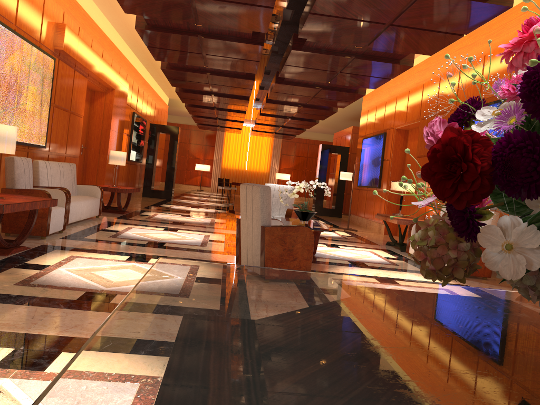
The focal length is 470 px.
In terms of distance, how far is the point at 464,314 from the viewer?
1.12m

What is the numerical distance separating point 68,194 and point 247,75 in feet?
17.9

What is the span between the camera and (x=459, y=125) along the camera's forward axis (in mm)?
834

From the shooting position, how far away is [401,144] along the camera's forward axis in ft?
37.9

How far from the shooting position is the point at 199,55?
9.09 m

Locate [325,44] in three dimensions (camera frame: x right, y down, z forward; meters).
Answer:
(0.93, -2.32, 7.80)

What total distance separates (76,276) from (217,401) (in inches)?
154

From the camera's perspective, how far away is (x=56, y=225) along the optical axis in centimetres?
594

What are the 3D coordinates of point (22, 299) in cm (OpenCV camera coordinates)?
(-172, 81, 325)

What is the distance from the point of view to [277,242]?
4526 millimetres

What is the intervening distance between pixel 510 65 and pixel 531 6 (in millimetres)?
7068

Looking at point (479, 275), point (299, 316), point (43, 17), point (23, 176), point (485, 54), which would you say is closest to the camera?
point (299, 316)

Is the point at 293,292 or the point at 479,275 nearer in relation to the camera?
the point at 293,292

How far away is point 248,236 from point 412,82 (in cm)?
742

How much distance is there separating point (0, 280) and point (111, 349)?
3.57 metres

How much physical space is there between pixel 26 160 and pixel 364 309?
19.6 ft

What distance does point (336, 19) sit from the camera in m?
6.33

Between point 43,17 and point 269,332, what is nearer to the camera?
point 269,332

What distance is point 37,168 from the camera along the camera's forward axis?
6738 mm

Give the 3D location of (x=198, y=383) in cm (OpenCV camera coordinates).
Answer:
(-9, 25, 60)

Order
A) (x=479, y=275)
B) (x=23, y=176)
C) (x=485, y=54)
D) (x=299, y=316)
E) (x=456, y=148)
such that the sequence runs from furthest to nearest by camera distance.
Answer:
(x=485, y=54), (x=479, y=275), (x=23, y=176), (x=299, y=316), (x=456, y=148)

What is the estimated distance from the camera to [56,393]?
0.53 m

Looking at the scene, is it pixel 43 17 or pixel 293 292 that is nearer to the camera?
pixel 293 292
